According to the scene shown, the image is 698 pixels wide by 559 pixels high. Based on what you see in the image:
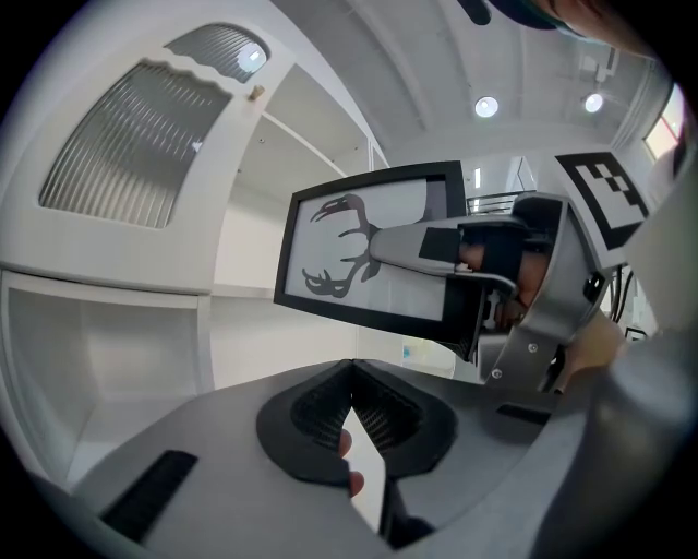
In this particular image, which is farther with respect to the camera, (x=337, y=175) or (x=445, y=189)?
(x=337, y=175)

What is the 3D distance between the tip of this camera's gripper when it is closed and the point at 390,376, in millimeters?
32

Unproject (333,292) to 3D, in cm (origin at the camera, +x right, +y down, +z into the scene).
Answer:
(-1.7, 1.3, 16.0)

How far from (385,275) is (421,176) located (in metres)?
0.096

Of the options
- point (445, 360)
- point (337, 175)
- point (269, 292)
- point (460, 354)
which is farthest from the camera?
point (445, 360)

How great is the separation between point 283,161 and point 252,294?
0.323m

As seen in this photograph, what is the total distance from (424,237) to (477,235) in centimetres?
3.0

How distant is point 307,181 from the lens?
1.327 feet

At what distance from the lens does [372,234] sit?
14.5 cm

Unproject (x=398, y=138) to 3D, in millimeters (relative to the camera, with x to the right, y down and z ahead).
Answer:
(1304, -3837, 3569)

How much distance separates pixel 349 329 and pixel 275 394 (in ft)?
2.438

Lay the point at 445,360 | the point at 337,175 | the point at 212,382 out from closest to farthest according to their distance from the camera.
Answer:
the point at 212,382 < the point at 337,175 < the point at 445,360

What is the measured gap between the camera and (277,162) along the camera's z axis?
32.4cm

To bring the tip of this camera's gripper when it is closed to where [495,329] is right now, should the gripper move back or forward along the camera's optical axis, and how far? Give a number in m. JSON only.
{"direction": "back", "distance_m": 0.034}

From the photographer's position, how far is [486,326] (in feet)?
0.276

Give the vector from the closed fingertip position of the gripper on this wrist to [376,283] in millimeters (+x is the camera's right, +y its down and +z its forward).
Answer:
(14, -50, 28)

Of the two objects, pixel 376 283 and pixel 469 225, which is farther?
pixel 376 283

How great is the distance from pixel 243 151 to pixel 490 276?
0.307 meters

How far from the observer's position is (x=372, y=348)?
77.2cm

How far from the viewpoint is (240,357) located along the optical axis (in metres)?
0.378

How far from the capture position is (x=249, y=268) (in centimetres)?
41.8

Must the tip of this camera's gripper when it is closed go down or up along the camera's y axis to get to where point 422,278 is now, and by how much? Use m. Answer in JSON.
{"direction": "up", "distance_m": 0.054}

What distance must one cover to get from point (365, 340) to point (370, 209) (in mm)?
749

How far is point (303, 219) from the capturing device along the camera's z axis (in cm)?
19.3

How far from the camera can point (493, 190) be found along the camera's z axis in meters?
3.674

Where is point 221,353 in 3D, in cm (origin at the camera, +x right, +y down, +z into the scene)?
(-33.1, 19.1, 33.9)
